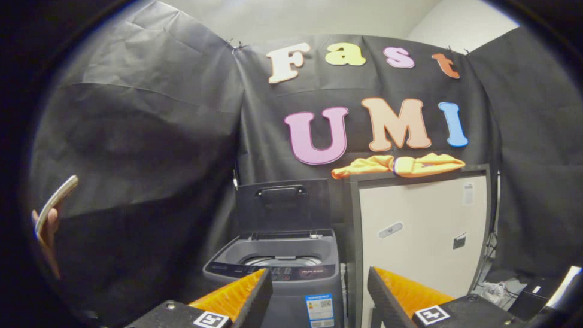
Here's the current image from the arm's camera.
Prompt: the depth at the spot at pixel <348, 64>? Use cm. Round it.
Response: 94 centimetres

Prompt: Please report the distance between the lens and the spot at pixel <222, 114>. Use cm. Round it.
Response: 84 centimetres

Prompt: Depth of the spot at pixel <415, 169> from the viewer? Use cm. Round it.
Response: 30 centimetres

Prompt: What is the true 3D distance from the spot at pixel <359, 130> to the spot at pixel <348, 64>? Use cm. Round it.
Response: 48 centimetres

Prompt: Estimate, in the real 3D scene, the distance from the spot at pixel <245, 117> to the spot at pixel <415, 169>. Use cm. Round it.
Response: 86 centimetres

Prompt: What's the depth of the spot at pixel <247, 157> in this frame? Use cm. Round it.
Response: 95 centimetres

